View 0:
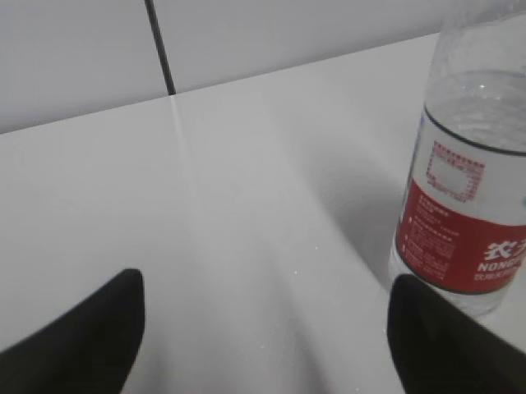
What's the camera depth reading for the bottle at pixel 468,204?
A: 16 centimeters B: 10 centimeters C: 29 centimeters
A
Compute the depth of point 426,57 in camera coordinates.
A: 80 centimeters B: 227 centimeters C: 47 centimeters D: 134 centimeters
C
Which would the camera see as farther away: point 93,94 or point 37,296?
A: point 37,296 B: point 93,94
B
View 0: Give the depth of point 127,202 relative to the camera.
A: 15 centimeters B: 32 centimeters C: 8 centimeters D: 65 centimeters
B
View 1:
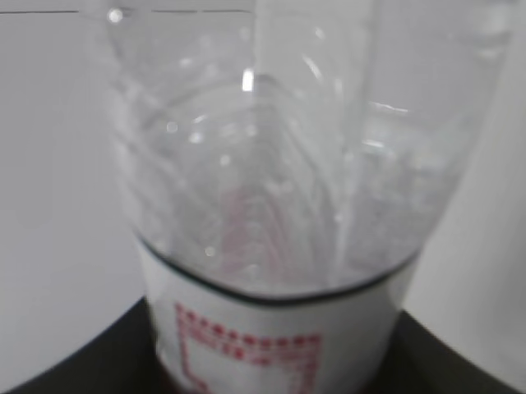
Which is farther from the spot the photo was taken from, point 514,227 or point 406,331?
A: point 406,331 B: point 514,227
B
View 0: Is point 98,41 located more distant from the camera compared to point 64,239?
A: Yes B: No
A
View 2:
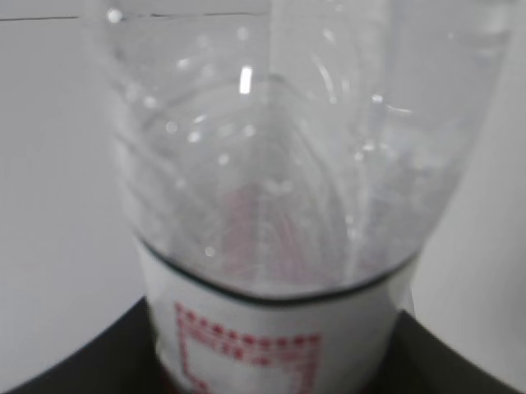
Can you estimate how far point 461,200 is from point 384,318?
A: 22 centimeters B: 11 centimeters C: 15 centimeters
A
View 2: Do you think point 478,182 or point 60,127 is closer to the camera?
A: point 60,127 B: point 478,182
B
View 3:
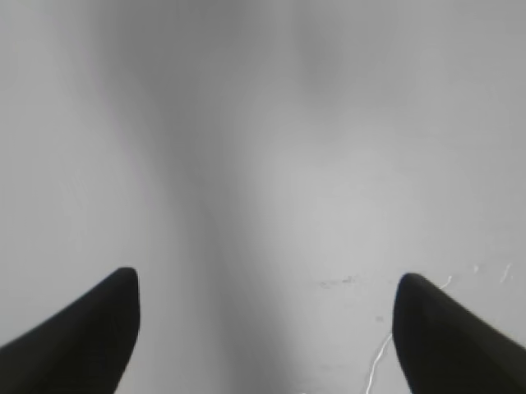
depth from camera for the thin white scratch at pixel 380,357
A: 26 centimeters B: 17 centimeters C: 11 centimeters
A
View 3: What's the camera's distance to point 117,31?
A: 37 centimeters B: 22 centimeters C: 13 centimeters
B
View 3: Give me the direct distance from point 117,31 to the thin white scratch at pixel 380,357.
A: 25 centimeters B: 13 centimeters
A
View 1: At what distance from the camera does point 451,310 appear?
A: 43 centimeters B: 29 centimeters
B
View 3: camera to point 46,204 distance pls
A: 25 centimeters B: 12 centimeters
A
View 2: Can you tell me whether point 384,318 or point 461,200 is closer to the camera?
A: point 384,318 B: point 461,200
A
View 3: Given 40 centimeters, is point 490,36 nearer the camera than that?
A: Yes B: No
A
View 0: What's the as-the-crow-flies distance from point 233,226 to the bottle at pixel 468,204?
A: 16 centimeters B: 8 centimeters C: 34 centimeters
A
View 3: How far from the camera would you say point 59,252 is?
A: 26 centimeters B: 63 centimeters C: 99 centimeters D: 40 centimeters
A
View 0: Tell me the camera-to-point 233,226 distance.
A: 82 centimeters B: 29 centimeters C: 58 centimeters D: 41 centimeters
B
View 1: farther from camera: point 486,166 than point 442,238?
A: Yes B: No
B
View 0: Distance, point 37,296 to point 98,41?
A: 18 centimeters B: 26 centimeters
B
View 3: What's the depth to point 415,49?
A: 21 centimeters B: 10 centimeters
A
